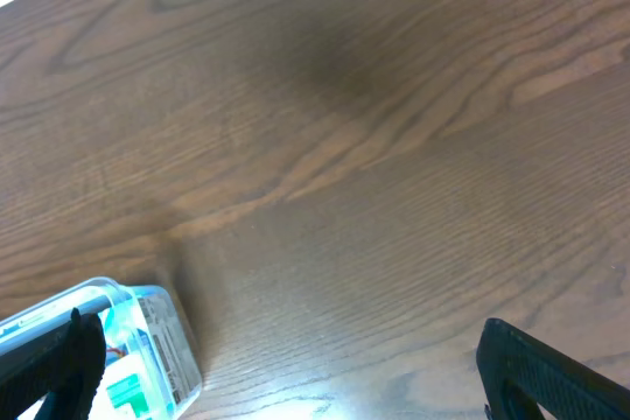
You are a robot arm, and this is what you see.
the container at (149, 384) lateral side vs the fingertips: left
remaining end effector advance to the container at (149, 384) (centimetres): 13.6
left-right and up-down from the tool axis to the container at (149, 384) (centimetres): 11.0 left; 17.4 down
